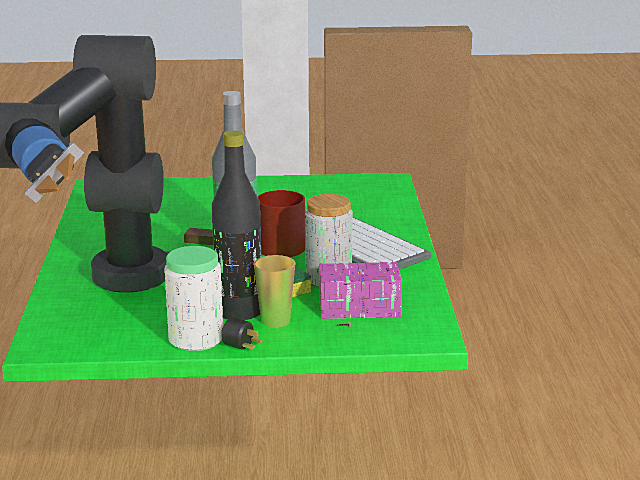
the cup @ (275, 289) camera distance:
6 ft
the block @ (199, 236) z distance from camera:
7 ft
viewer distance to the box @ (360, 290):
6 ft
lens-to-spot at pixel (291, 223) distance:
7 ft
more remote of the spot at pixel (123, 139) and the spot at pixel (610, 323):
The spot at pixel (610, 323)
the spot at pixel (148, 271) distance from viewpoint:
7 ft
